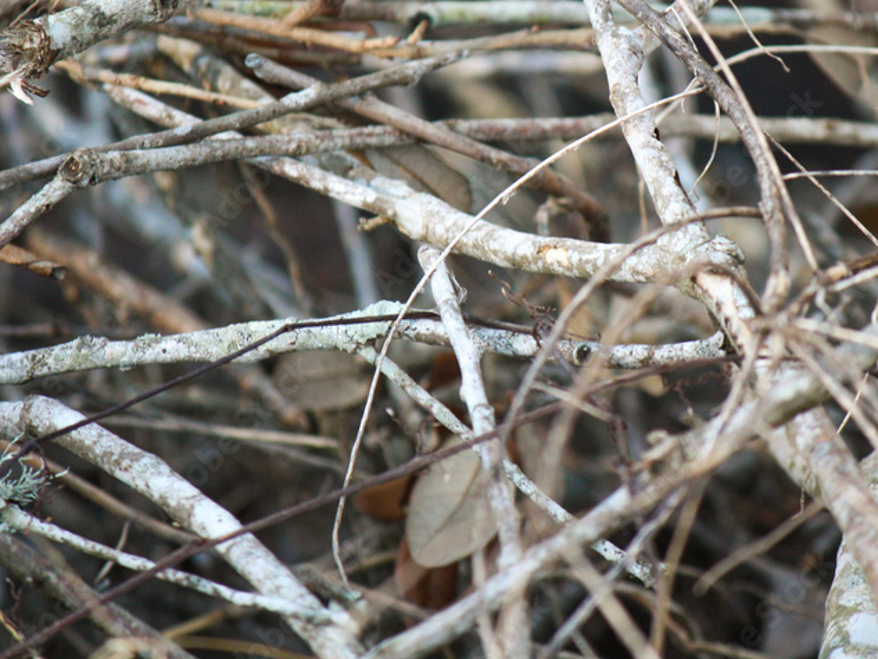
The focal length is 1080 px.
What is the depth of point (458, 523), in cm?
32.7
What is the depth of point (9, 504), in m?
0.28
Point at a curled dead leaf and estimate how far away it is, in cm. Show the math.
Location: (450, 512)
Edges: (430, 568), (470, 448)
Apparent size = sqrt((470 - 430)**2 + (568 - 448)**2) = 126 px
Actual size ~ 3.8 cm
Distance from the camera = focal length * actual size / apparent size = 1080 * 3.8 / 126 = 32.6 cm
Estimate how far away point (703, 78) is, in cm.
26.2
